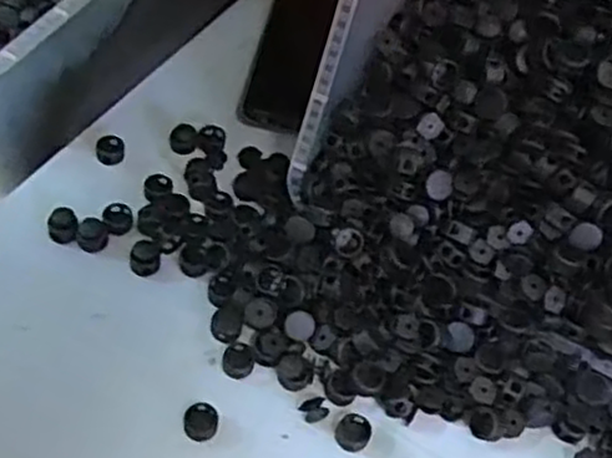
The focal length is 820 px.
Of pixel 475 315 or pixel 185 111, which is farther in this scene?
pixel 185 111

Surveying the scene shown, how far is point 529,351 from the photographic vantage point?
1.412 ft

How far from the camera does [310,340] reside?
1.414 ft

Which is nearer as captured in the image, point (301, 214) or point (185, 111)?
point (301, 214)

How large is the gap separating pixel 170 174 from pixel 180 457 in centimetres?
17.6

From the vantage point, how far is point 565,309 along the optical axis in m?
0.429

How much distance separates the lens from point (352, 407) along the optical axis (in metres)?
0.421

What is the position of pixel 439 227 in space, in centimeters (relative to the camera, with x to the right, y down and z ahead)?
(7.1, -0.1, 43.8)

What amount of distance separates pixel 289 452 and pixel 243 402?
34mm

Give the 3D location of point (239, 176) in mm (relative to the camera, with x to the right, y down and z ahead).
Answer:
(-41, -33, 503)

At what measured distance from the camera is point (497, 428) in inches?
16.16

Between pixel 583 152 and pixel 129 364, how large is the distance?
260mm

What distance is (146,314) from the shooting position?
44.2 cm

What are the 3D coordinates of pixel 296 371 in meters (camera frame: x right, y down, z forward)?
(-0.005, 0.073, 0.420)

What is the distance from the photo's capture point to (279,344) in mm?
427

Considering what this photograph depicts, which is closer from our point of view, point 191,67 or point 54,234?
point 54,234

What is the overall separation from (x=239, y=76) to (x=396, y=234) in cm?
18.5

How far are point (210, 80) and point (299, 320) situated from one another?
200mm

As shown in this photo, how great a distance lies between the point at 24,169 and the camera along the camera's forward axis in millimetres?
497

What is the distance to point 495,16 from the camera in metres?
0.441

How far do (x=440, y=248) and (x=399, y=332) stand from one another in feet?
0.170
